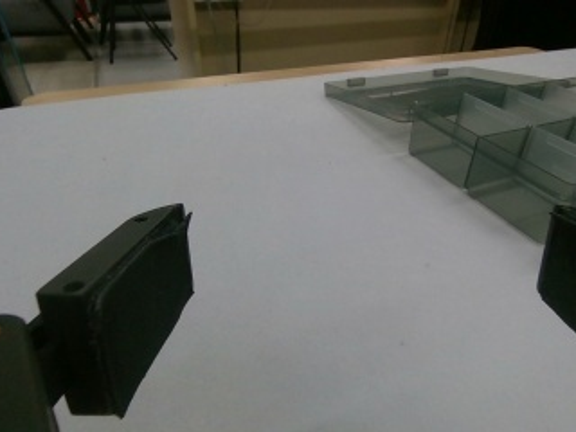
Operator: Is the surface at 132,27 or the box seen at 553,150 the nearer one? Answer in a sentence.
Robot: Looking at the surface at 132,27 and the box seen at 553,150, the camera sits closer to the box seen at 553,150.
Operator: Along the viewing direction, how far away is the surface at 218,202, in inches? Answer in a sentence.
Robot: In this image, the depth of the surface at 218,202 is roughly 9.9 in.
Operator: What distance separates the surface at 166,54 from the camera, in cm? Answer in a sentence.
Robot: The range from the camera to the surface at 166,54 is 295.1 cm.
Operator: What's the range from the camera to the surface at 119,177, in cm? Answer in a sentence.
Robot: In this image, the depth of the surface at 119,177 is roughly 27.7 cm.
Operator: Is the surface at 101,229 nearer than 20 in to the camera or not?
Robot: yes
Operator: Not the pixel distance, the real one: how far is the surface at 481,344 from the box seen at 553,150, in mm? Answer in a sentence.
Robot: A string stretched from the surface at 481,344 to the box seen at 553,150 would measure 149 mm.
